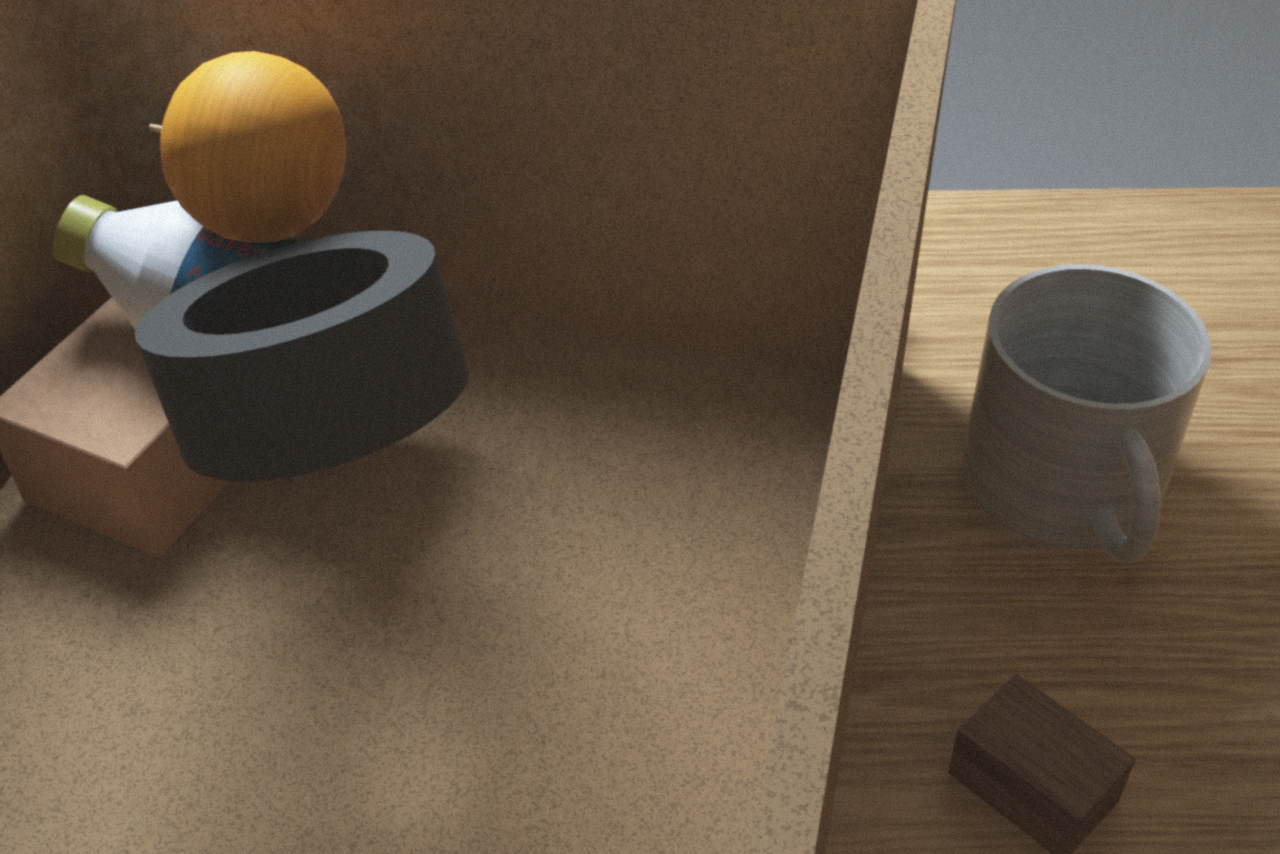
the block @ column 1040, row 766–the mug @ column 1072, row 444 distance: 136 mm
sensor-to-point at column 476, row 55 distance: 642 mm
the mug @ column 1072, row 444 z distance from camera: 605 mm
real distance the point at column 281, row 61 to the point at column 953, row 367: 343 mm
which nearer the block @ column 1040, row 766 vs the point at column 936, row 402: The block @ column 1040, row 766
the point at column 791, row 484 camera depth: 672 mm
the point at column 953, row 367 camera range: 728 mm
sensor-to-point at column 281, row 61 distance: 592 mm
